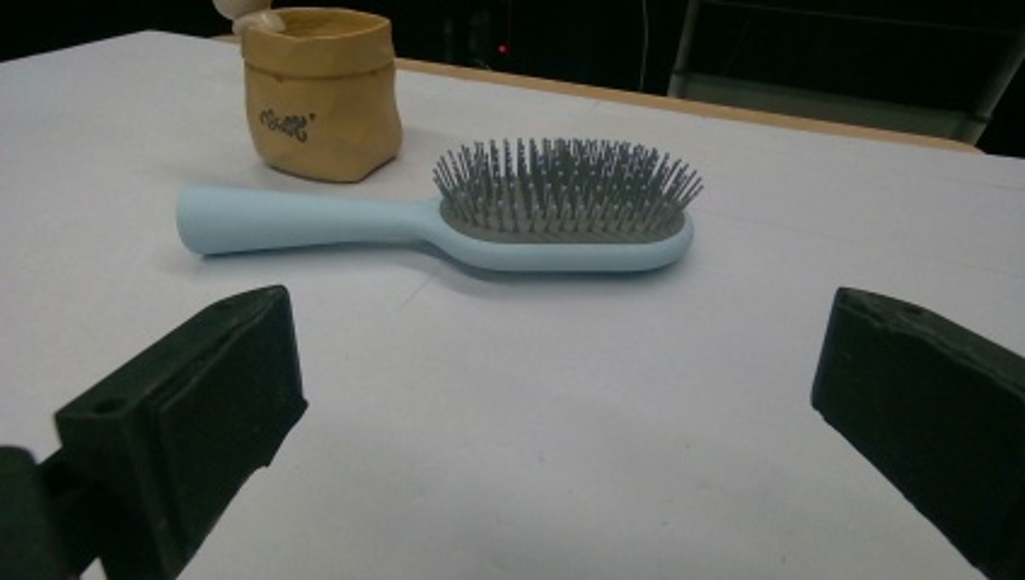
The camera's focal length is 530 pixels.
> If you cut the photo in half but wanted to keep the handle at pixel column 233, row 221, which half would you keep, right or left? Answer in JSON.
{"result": "left"}
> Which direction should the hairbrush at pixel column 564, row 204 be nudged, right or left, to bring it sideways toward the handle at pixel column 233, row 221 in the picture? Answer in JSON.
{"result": "left"}
